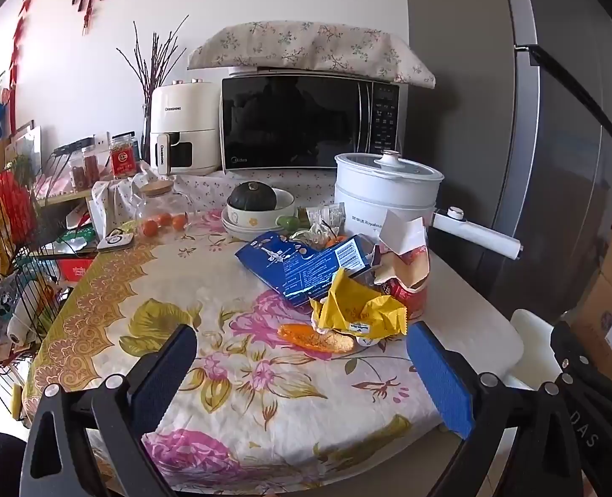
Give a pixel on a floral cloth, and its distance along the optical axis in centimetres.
239,355, 30 centimeters
